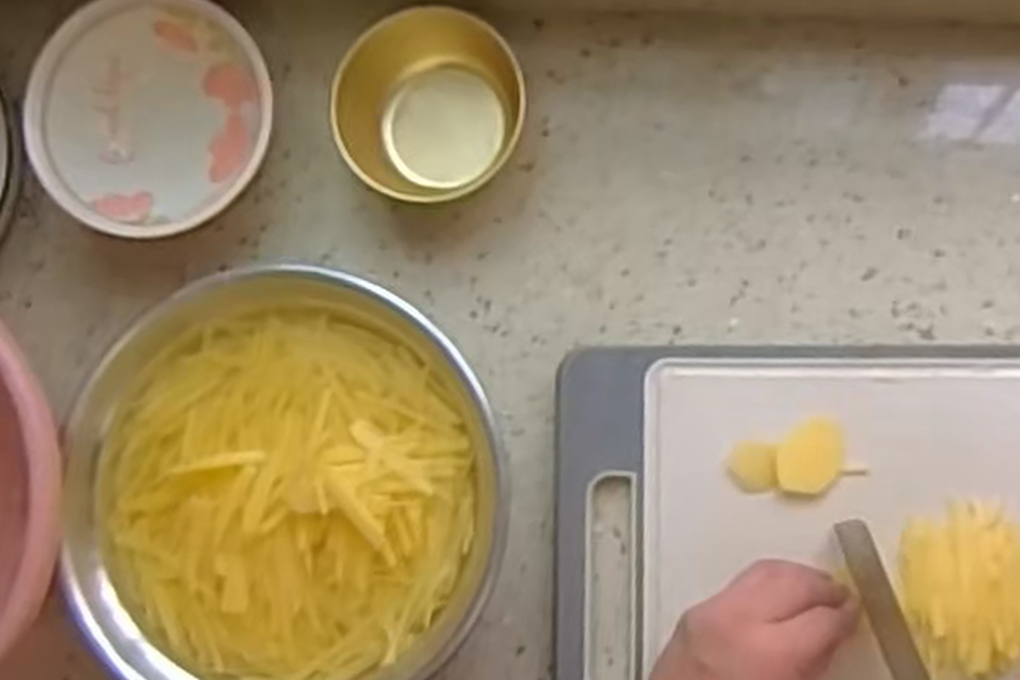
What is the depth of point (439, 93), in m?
0.667
